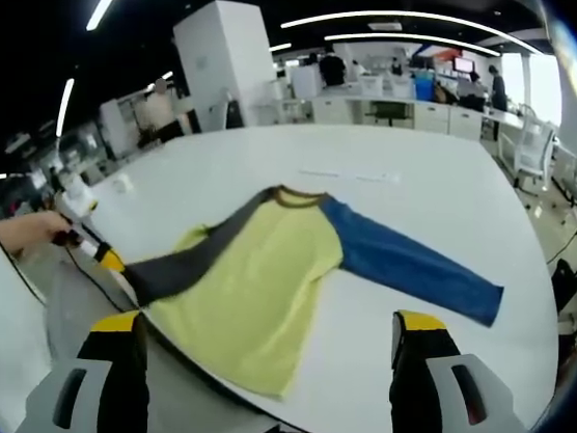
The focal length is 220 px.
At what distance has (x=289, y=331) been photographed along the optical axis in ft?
0.882

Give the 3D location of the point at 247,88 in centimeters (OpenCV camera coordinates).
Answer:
(-54.1, -180.9, 270.1)

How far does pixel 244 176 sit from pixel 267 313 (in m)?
0.530

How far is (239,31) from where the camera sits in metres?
2.286

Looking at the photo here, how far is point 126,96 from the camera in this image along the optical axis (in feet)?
12.980

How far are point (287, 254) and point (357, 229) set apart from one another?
0.477ft

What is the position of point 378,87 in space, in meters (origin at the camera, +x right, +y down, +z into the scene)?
(1.001, -1.379, 1.948)

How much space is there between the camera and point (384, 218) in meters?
0.438

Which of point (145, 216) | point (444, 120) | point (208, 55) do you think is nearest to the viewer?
point (145, 216)

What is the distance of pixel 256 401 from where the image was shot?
7.68 inches

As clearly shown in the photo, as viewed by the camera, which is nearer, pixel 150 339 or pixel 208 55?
pixel 150 339

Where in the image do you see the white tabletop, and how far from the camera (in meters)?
[438, 192], 0.480 meters

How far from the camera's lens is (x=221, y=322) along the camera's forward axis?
296 mm

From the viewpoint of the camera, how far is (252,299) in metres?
0.327

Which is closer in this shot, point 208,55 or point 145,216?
point 145,216

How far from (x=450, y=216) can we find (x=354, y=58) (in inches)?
290.58

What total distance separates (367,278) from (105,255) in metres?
0.458

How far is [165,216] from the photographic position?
23.54 inches
